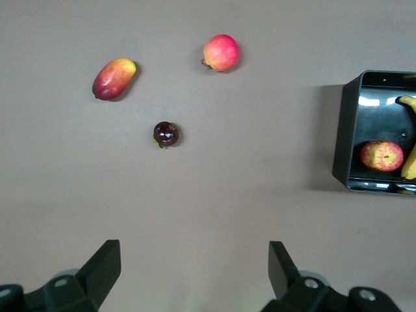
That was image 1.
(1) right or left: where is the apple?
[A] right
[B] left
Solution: [A] right
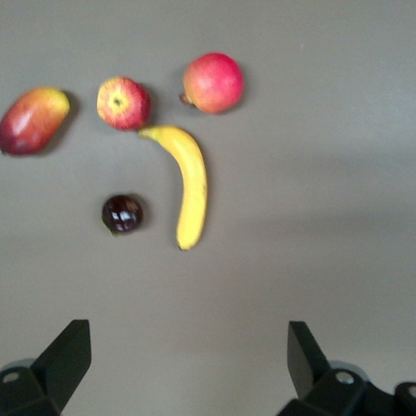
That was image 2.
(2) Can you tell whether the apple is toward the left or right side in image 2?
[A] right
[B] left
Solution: [B] left
